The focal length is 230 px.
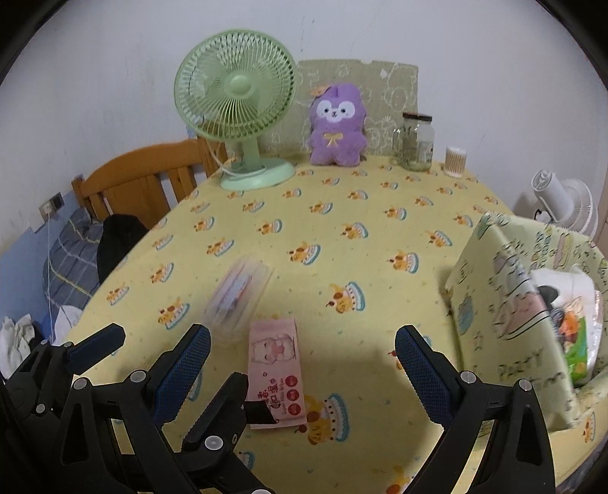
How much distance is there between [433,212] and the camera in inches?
12.79

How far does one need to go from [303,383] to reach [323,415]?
2.9cm

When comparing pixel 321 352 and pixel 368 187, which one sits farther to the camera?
pixel 368 187

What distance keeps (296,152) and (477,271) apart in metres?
0.57

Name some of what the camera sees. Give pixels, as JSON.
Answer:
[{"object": "cream printed fabric basket", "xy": [505, 323]}]

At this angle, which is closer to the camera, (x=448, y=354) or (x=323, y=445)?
(x=323, y=445)

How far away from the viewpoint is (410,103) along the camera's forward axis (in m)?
0.46

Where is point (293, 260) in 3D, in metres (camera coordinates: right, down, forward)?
(-0.009, -0.002, 0.265)

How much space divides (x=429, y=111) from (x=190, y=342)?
0.69m

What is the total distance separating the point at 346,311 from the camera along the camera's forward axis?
204mm

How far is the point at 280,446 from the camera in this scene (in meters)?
0.12

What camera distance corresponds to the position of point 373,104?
48.6cm

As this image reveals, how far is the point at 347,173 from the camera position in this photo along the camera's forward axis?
0.47 metres

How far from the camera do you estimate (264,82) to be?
29.7cm

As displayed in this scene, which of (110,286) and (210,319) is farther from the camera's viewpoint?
(110,286)

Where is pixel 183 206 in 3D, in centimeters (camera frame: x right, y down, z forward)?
(-23.9, -11.0, 42.0)

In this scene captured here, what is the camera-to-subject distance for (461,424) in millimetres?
43

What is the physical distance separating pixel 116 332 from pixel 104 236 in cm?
71.8
